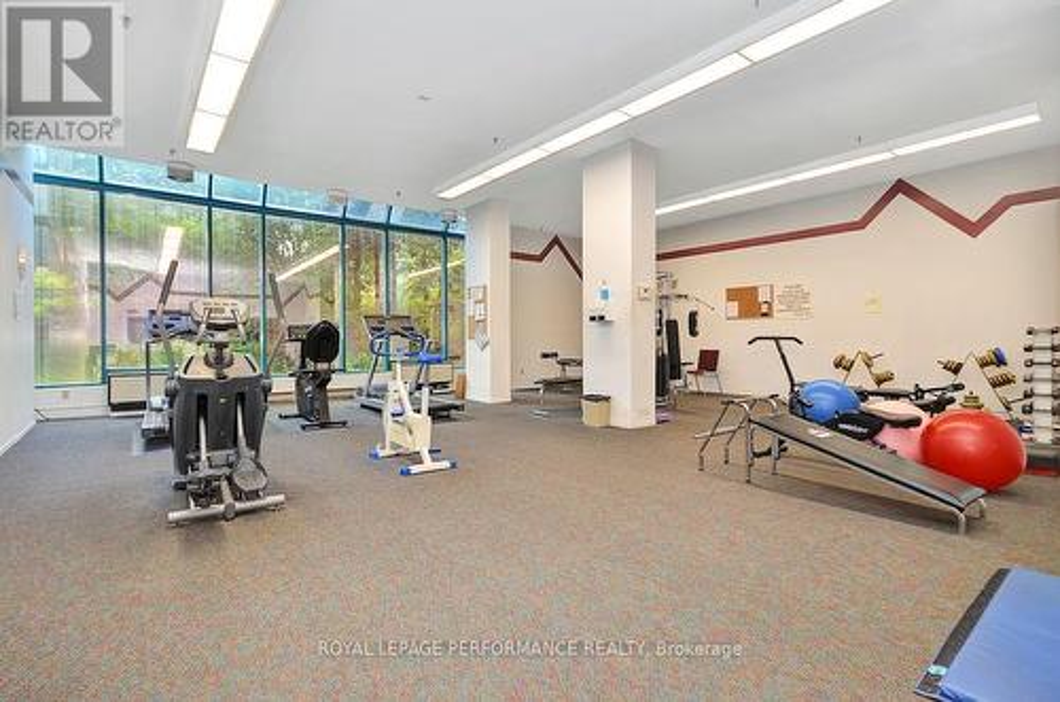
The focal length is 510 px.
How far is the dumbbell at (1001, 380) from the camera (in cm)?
593.4
